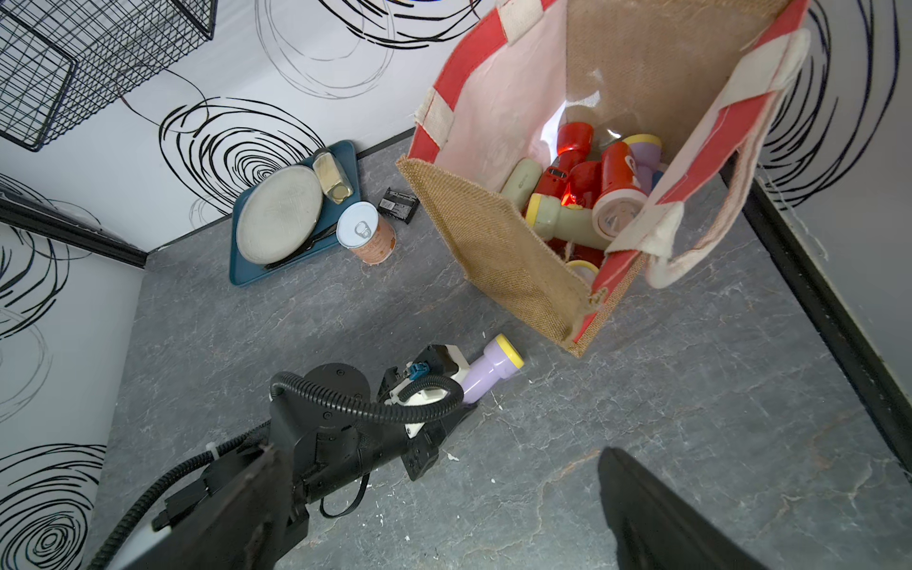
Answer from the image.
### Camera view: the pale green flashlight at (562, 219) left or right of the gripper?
Right

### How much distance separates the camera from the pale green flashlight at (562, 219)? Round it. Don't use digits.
Thirty-four centimetres

